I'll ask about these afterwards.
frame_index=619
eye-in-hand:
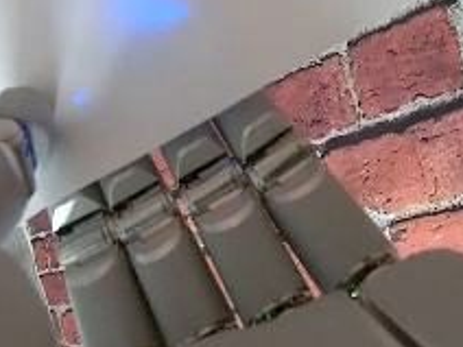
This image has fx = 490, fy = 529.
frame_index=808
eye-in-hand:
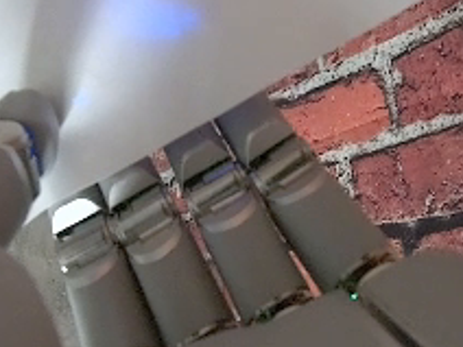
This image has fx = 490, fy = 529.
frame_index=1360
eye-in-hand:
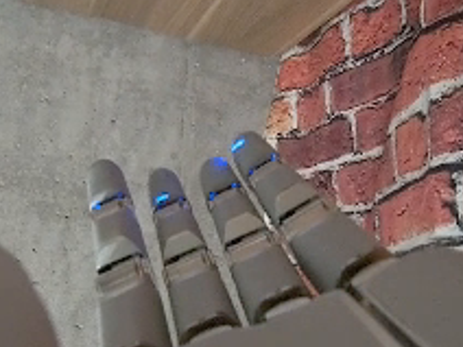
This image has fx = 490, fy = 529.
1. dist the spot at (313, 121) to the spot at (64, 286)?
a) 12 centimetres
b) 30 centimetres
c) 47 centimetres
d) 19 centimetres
c
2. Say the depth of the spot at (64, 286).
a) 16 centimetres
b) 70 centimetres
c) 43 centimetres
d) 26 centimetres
b
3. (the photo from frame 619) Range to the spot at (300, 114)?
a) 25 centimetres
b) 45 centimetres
b
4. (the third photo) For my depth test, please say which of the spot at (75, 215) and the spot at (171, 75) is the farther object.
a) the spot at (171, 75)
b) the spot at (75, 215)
a
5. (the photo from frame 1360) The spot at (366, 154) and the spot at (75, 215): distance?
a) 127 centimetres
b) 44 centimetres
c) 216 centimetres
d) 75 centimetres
b
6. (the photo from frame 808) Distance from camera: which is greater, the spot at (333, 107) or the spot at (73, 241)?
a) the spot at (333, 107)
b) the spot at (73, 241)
a
